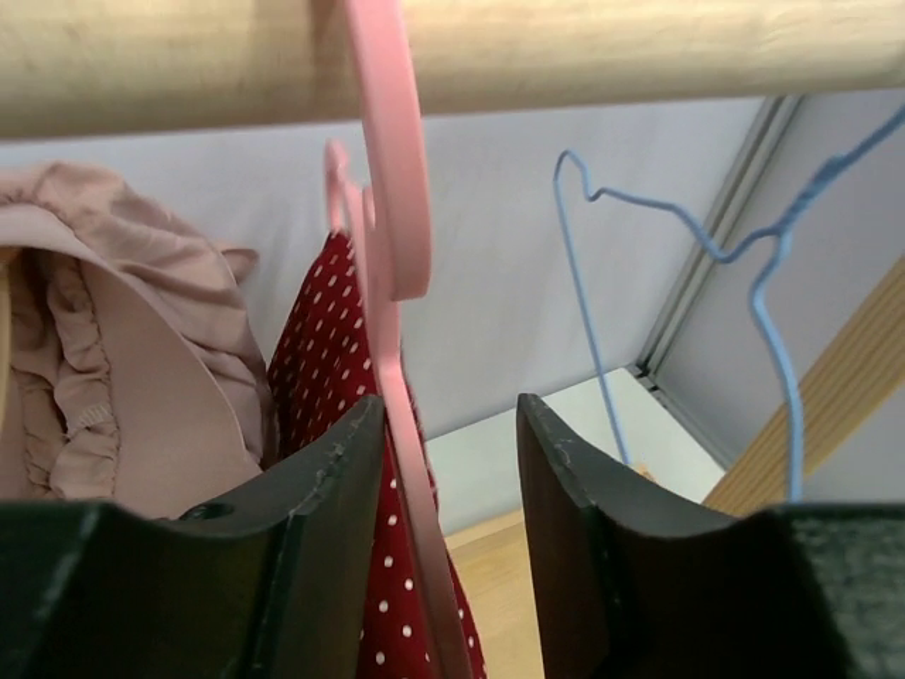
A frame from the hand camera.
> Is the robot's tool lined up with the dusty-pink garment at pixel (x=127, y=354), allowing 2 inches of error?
nope
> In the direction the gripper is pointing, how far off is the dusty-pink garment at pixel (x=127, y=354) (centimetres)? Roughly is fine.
Approx. 3 centimetres.
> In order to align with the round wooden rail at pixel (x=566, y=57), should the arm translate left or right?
It's right for the round wooden rail at pixel (x=566, y=57).
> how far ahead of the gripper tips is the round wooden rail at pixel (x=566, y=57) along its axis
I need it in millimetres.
About 31 millimetres, forward only.
